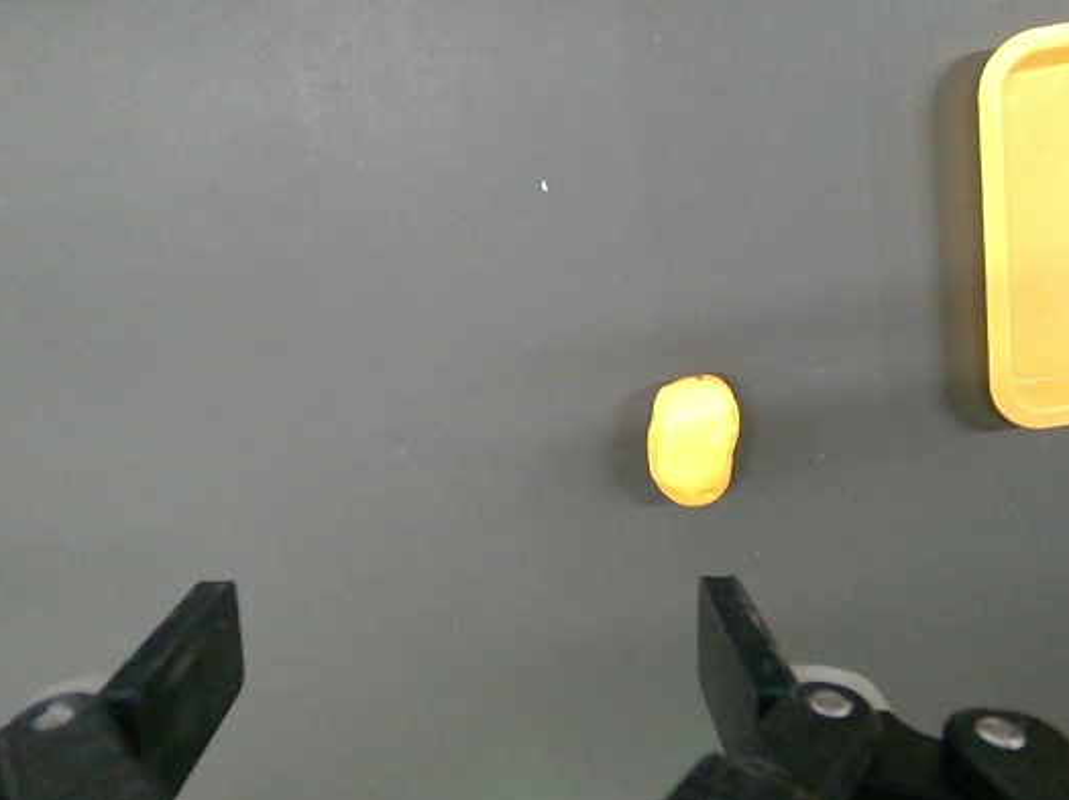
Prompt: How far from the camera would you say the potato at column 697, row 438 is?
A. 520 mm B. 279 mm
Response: A

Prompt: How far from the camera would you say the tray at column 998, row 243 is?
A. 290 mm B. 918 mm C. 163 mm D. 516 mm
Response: D

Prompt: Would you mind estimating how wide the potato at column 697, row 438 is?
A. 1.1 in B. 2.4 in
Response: B

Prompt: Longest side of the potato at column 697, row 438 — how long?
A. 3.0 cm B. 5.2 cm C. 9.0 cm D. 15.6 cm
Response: C

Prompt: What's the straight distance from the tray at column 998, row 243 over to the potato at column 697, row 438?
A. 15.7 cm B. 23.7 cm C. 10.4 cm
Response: B

